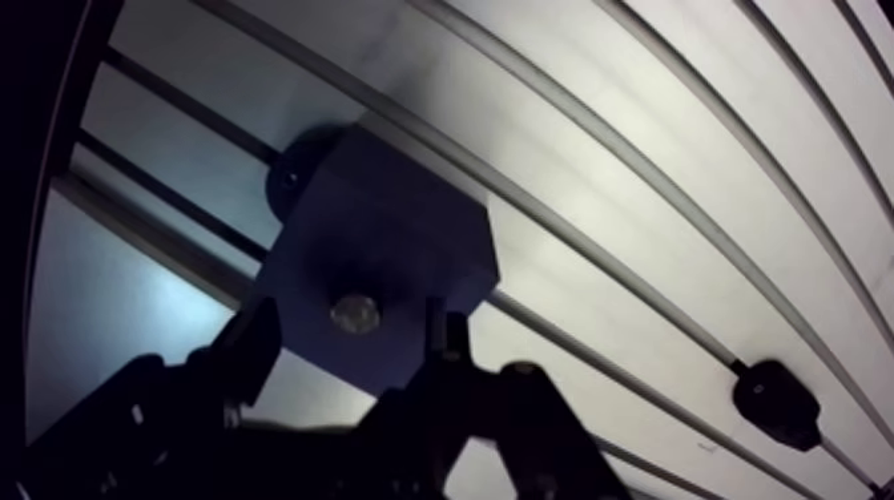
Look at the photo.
Check whether the small shiny bolt seen at (355, 314) measures more than 1.1 in from side to side.
Answer: No.
The dark blue block is how far from the camera?
Answer: Approximately 7 in.
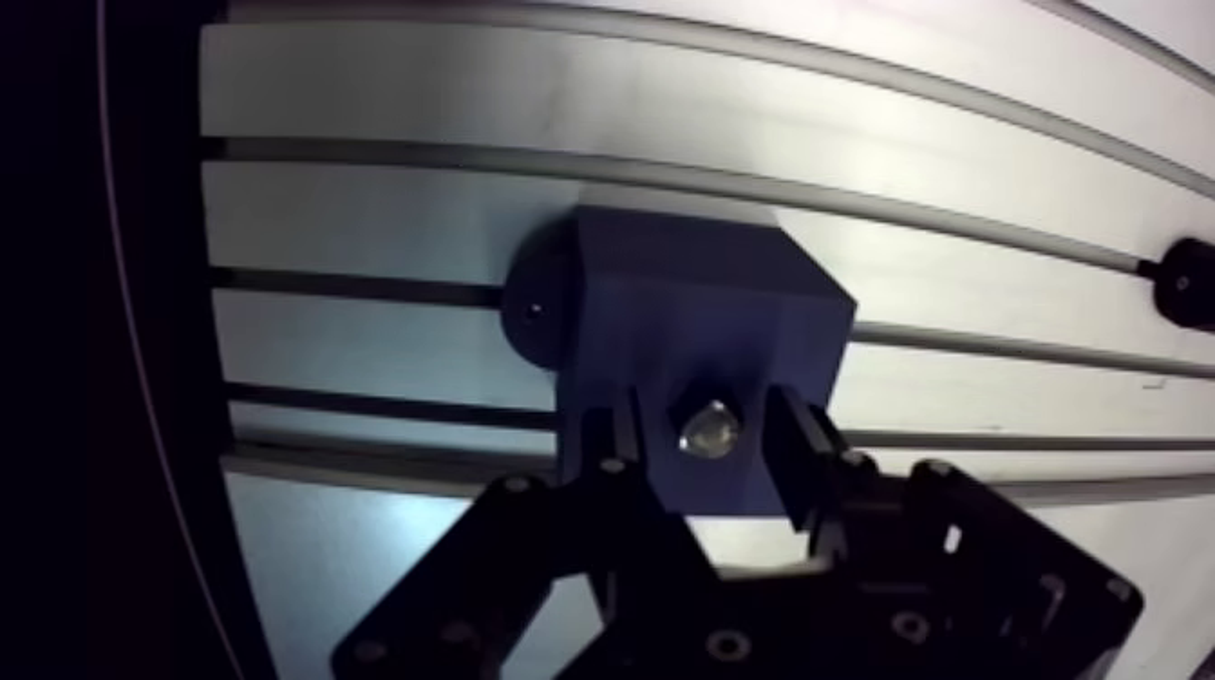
The small shiny bolt seen at (711, 427) is how far from the camera?
Answer: Approximately 7 in.
